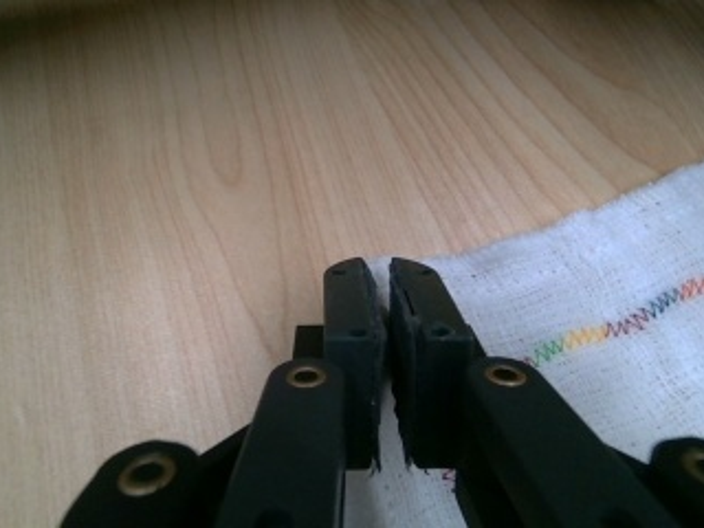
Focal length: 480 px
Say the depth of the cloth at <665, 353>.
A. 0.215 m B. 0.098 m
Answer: B
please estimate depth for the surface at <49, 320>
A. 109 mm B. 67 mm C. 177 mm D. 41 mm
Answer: A
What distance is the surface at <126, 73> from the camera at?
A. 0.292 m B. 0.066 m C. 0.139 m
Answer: C
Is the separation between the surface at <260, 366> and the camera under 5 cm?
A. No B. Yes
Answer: A
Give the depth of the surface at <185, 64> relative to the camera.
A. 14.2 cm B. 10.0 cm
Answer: A
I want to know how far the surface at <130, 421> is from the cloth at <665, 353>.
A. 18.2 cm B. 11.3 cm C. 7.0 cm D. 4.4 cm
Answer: B
